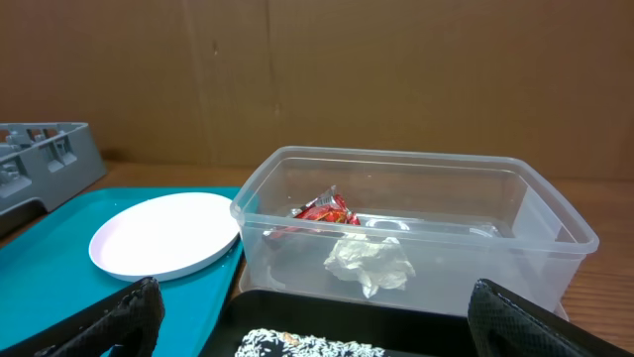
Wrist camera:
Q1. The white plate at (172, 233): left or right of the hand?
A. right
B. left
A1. B

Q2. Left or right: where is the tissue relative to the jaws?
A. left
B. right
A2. B

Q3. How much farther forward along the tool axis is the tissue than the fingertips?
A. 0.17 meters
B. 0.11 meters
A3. A

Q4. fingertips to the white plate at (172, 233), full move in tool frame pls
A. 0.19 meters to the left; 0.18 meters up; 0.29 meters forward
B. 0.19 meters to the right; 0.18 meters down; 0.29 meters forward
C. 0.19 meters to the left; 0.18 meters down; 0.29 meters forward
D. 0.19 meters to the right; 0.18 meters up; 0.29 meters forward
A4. C

